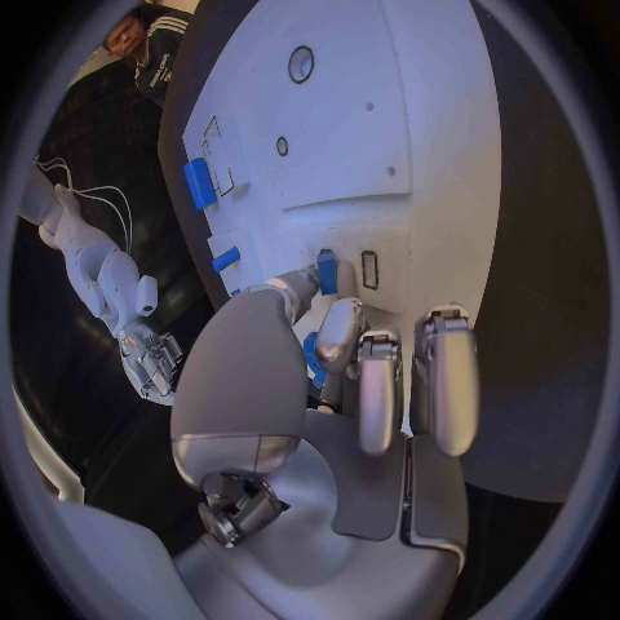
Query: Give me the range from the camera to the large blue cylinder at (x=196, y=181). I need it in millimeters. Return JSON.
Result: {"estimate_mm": 179}
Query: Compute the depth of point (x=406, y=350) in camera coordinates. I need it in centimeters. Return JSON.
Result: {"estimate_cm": 14}
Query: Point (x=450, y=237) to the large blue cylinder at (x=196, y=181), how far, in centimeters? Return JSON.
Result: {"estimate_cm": 27}
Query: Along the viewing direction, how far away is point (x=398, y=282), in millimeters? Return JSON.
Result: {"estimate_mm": 112}
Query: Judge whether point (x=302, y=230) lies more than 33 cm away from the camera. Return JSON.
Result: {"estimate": false}
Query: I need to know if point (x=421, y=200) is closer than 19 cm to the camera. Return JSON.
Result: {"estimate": true}
